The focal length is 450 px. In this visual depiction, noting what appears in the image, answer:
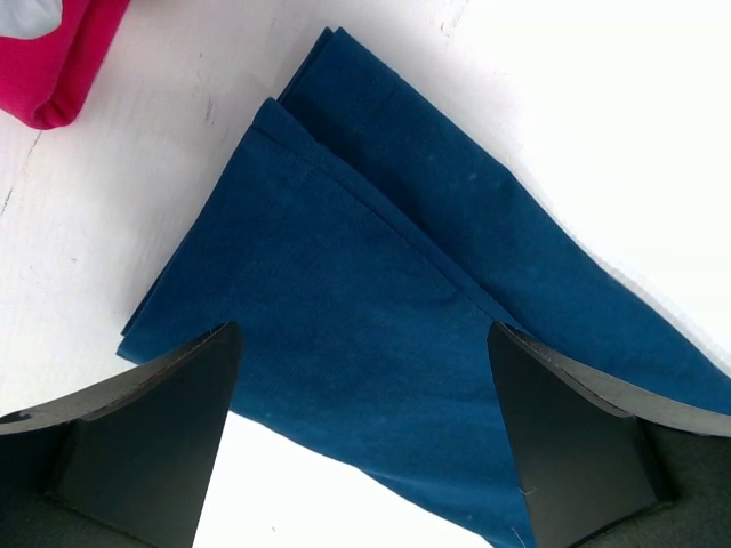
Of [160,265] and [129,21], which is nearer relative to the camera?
[129,21]

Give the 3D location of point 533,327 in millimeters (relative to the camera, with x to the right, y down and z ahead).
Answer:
(70, 19, 190)

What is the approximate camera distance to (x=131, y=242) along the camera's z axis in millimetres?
175

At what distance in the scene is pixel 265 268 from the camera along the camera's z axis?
168 mm

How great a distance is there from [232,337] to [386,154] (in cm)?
8.2

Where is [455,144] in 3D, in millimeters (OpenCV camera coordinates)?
(31, -50, 162)

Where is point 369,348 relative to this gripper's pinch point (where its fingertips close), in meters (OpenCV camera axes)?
(0.002, 0.011, 0.035)

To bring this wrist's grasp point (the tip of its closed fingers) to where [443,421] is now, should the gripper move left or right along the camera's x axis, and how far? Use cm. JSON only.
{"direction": "right", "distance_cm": 3.5}

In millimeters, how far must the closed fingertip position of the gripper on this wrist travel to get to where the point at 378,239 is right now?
35

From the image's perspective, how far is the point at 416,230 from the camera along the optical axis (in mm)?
163

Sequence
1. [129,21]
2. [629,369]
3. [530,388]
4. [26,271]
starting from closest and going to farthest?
[530,388], [129,21], [26,271], [629,369]

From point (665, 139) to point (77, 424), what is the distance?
21.1cm

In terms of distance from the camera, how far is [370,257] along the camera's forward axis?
0.167m

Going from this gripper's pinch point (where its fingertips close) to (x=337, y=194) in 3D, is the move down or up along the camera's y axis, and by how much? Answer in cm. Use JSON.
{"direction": "up", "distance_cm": 4.7}

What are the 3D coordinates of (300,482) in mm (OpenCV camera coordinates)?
(-34, 102, 226)

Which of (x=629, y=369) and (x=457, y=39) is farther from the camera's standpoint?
(x=629, y=369)

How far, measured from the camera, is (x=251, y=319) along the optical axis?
0.173 metres

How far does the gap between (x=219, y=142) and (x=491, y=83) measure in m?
0.102

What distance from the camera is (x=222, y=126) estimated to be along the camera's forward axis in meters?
0.162

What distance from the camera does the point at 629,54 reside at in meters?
0.164

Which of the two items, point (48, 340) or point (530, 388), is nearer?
point (530, 388)

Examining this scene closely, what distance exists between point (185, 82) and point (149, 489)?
13.2cm

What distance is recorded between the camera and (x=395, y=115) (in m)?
0.155

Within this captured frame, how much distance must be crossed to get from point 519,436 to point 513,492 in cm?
11.0

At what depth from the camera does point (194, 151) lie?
0.165 metres

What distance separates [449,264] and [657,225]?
0.316ft

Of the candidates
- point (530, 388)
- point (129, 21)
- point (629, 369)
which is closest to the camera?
point (530, 388)
